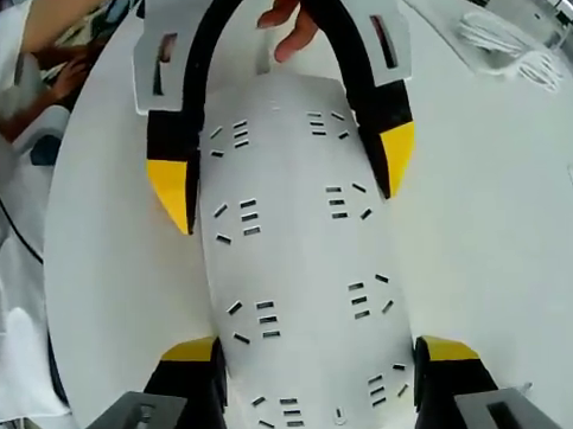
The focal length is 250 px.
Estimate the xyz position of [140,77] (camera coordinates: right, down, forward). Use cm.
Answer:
(-6.0, -5.5, 7.8)

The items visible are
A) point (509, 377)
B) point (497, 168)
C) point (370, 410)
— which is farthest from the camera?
point (497, 168)

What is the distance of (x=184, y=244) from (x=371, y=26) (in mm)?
145

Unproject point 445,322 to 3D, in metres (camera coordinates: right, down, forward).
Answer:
(0.096, 0.066, 0.121)

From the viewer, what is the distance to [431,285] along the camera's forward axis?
128 mm

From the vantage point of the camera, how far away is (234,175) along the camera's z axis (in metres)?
0.12

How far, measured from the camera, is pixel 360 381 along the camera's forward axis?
87 mm

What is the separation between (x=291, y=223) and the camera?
0.352 ft

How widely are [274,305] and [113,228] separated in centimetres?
12.3

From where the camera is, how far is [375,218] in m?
0.11

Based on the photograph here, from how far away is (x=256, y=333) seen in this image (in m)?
0.10

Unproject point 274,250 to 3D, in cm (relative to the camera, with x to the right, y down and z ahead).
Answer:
(-0.5, 1.5, 10.5)

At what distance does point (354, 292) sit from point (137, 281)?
0.408 feet

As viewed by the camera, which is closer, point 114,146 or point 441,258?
point 441,258

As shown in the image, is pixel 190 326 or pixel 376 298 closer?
pixel 376 298

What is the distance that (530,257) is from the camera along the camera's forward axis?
131 millimetres

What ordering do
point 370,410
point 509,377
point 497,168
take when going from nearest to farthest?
point 370,410, point 509,377, point 497,168

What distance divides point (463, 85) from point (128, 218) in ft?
1.01

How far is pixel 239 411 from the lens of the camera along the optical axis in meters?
0.11

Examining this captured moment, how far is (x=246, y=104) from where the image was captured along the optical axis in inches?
4.92

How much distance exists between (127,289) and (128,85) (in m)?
0.18

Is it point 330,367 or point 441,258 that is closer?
point 330,367

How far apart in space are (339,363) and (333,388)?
0.48 inches
